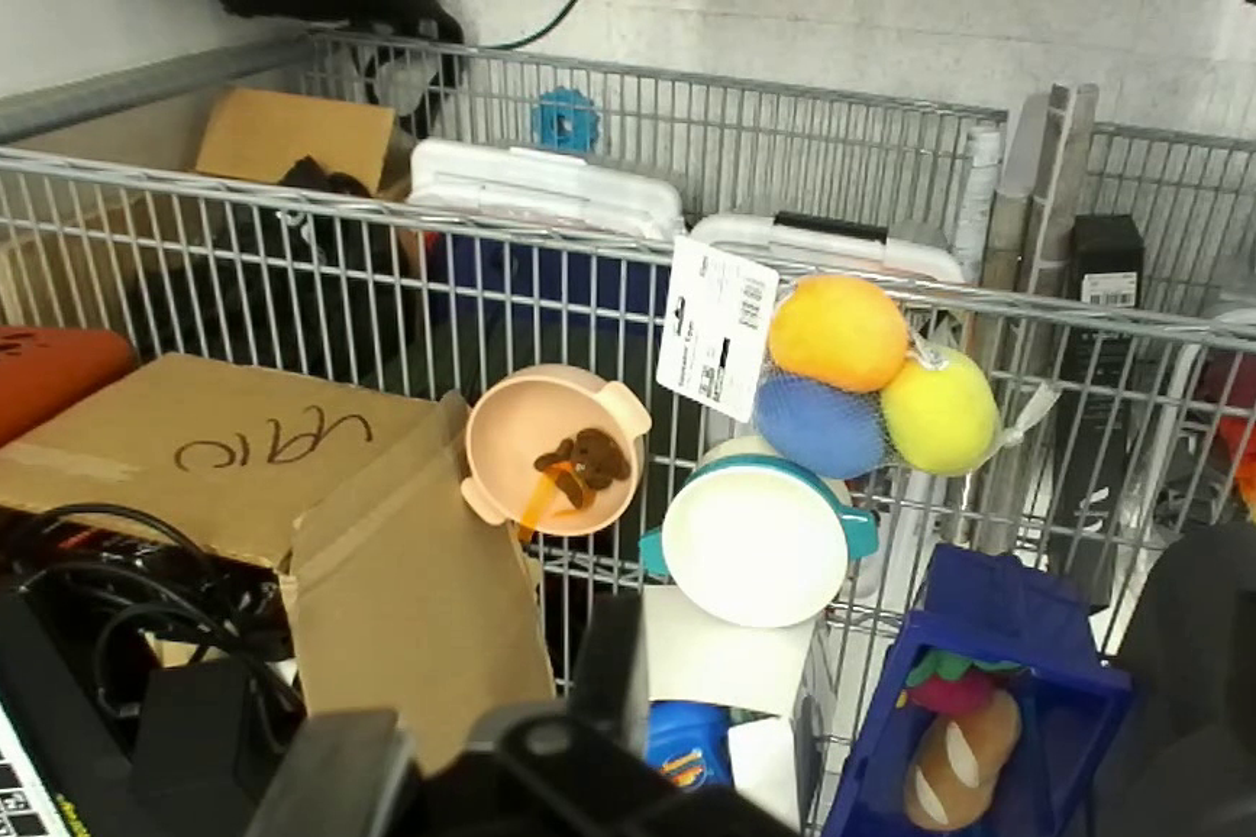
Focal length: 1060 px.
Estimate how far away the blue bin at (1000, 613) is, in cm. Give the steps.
Actual size ≈ 13.4 cm
Opposite edges: (877, 689), (1091, 781)
Size in pixels = √((1091 - 877)² + (781 - 689)²) = 233 px
Depth = focal length · actual size / size in pixels = 1060 · 13.4 / 233 = 61.0 cm
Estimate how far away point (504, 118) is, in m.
1.355
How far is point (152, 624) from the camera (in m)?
0.597
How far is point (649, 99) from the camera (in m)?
1.293
